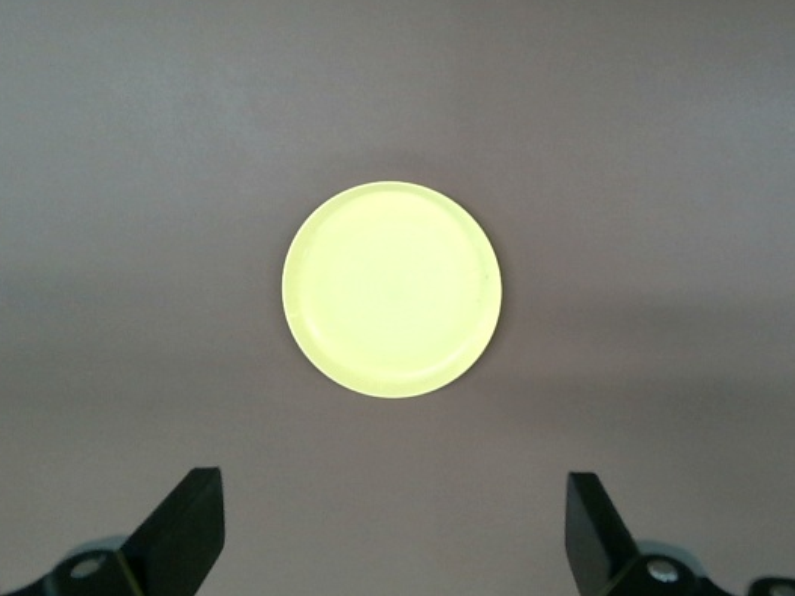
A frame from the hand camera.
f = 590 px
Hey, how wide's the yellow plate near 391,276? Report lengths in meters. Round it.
0.19

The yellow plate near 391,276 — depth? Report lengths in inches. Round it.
20

